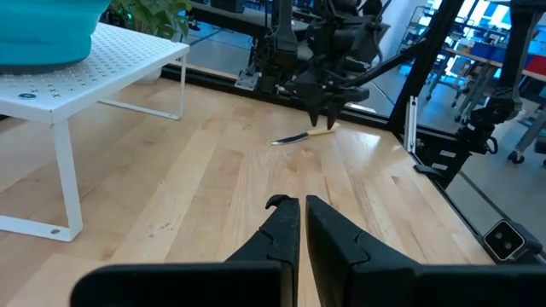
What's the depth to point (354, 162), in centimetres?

54.0 centimetres.

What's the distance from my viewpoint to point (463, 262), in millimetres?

360 millimetres.

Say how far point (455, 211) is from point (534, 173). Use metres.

3.981 metres.

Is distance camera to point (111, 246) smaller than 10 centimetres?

Nope.

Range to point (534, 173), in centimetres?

328.6 centimetres.

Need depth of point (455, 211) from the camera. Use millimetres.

470 millimetres.

